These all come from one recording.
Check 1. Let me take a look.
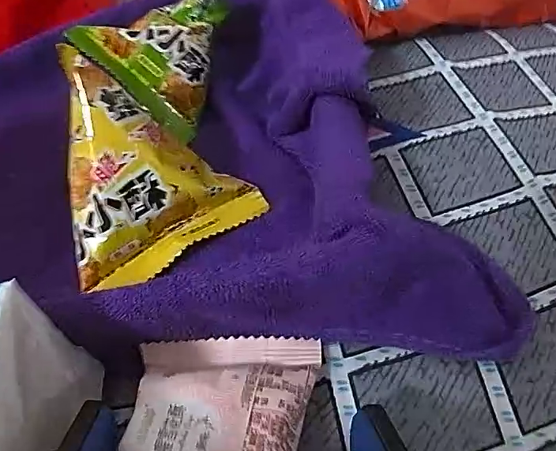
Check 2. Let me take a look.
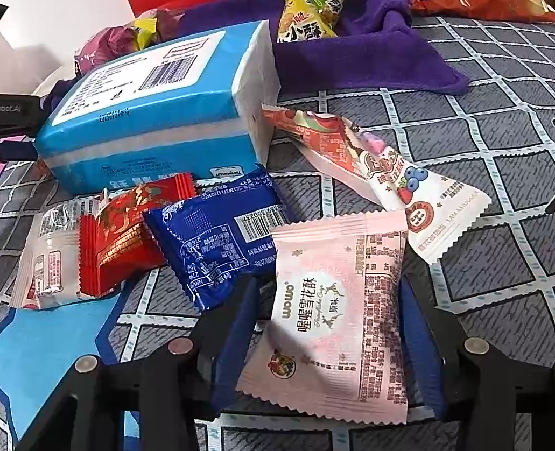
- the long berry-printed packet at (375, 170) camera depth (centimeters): 13.7
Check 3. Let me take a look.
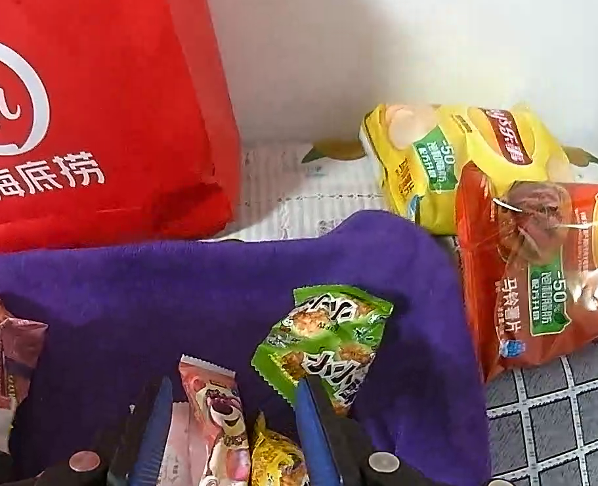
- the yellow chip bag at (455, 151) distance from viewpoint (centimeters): 25.2
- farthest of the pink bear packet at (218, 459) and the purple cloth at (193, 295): purple cloth
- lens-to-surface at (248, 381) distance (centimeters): 21.6
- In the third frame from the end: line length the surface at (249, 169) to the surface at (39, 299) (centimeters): 9.5
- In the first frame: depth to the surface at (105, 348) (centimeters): 13.1
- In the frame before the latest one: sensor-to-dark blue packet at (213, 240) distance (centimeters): 13.1
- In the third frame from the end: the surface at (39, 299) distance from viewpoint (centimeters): 16.8
